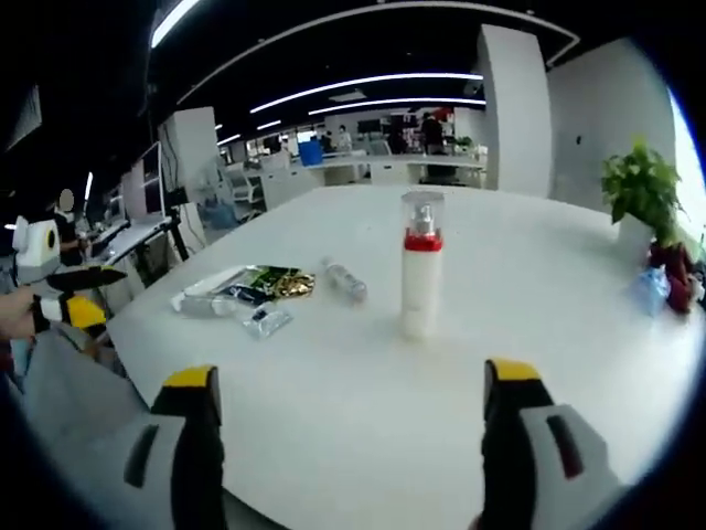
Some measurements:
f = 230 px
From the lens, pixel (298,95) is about 410.8 centimetres away.
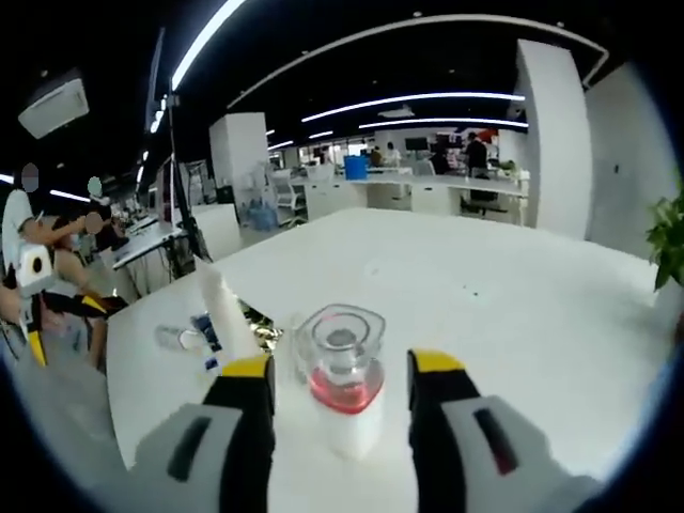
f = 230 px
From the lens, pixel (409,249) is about 58.6 centimetres away.
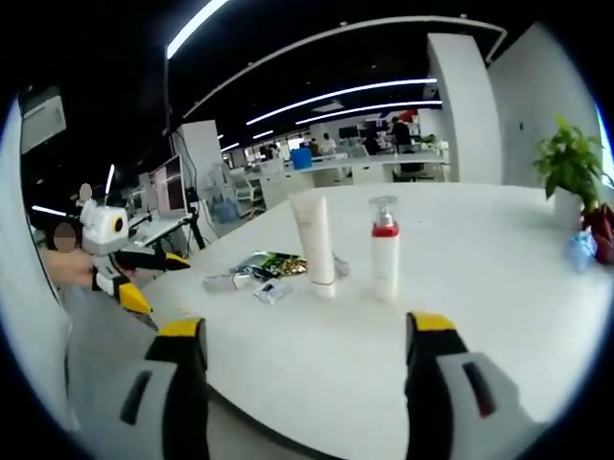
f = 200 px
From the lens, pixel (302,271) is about 43.3 centimetres away.
